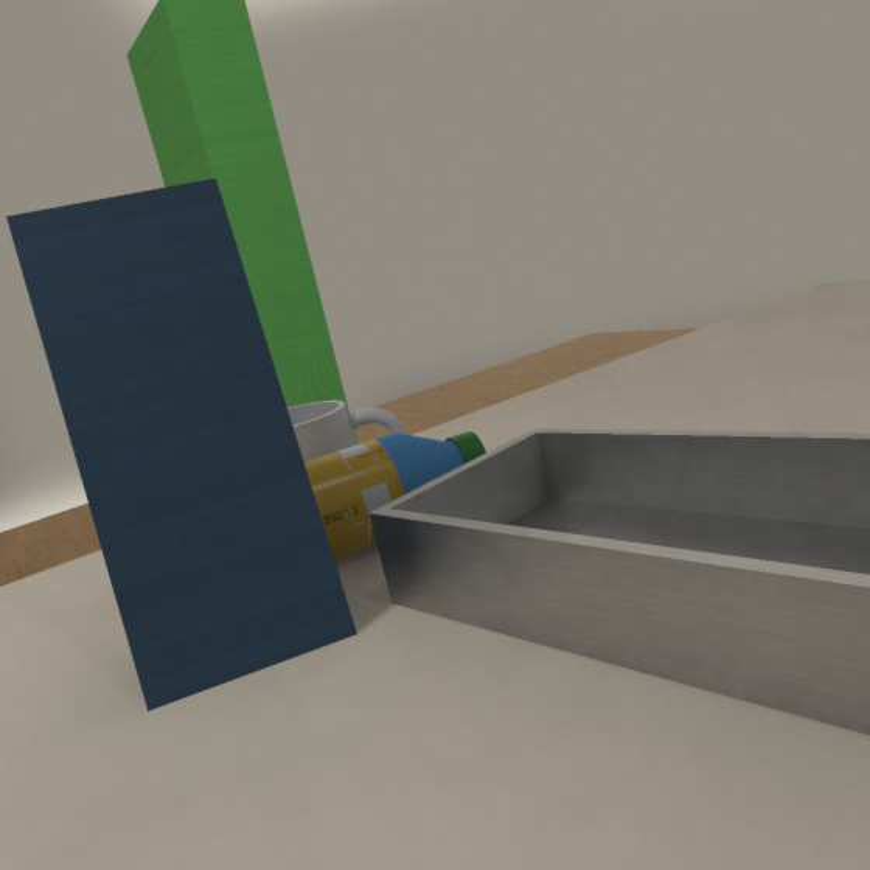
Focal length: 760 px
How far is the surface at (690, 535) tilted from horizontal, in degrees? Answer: 0 deg
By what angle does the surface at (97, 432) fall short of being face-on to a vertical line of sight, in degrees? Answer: 72 deg
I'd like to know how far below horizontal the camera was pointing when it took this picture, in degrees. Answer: 13 deg
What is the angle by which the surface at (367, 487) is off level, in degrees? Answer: 66 deg
